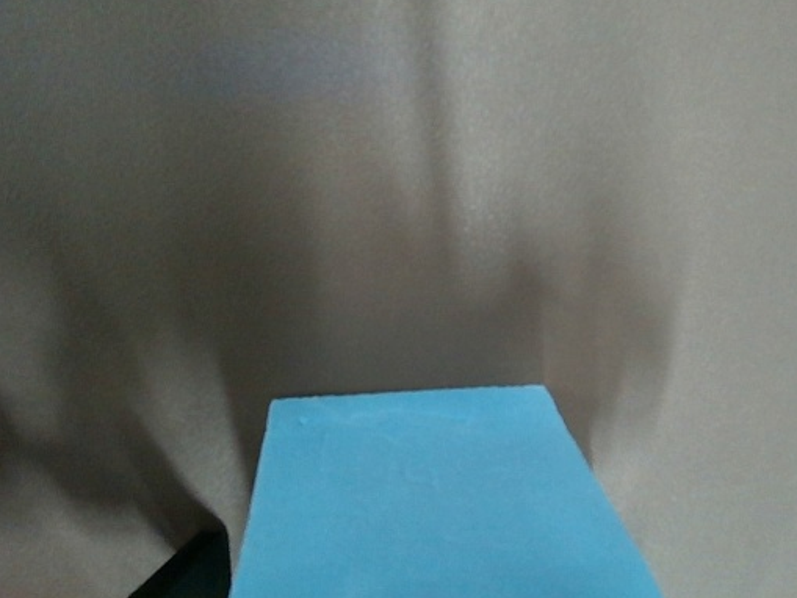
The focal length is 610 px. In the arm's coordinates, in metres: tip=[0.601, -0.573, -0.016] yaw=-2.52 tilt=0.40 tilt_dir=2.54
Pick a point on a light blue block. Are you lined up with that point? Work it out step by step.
Light blue block: at (440, 554)
Going straight down, the gripper lands at: (405, 564)
Gap right in the image ≈ 0.003 m
Gap up in the image ≈ 0.058 m
Image right, in the arm's axes = (cos(yaw), sin(yaw)) = (cos(-2.52), sin(-2.52)) = (-0.813, -0.582)
Image up, in the arm's axes = (-sin(yaw), cos(yaw)) = (0.582, -0.813)
Move = gap right × image right + gap up × image up = 0.003 × (-0.813, -0.582) + 0.058 × (0.582, -0.813) = (0.031, -0.049) m
Target = tip + move = (0.601, -0.573) + (0.031, -0.049) = (0.632, -0.622) m
Distance to move = √(0.031² + (-0.049)²) = 0.058 m
Lined up (within 0.02 m)? 0.058 ≥ 0.02, so no
